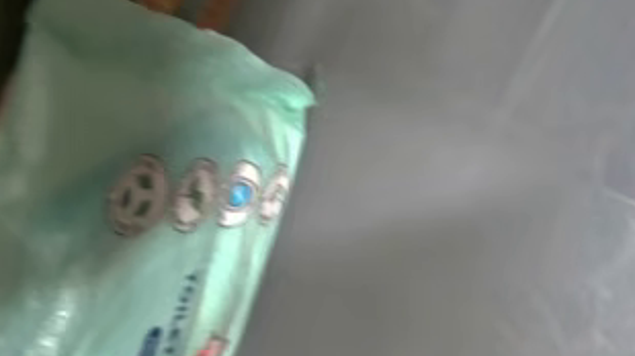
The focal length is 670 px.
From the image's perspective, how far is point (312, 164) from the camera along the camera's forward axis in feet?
0.559

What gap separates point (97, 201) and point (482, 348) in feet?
0.342

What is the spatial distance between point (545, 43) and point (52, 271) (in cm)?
11.9

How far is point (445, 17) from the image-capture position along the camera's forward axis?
0.163m

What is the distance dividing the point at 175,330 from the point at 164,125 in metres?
0.044

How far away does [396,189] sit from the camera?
167 mm

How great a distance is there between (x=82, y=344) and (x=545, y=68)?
11.8 centimetres

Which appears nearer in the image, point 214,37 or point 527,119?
point 214,37

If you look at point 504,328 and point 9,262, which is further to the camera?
point 504,328

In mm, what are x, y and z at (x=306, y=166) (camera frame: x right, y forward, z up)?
(-3, 171, 3)

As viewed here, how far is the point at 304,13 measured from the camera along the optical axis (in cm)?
16.8

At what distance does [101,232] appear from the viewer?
0.105 m

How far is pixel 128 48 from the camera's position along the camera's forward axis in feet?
0.347

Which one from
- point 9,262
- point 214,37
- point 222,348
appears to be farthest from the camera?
point 222,348

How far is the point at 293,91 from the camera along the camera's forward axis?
0.147 meters

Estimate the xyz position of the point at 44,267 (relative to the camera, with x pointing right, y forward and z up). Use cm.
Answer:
(-4.3, 10.1, -1.4)

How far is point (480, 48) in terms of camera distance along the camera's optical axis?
0.533 feet

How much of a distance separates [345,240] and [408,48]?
0.050 meters

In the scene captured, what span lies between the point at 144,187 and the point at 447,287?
8.6cm

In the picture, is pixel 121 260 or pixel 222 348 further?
pixel 222 348

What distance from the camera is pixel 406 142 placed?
0.546 ft

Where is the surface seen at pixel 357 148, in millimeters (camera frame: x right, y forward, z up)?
(9, 168, 7)

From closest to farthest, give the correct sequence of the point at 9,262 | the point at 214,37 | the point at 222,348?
the point at 9,262 → the point at 214,37 → the point at 222,348
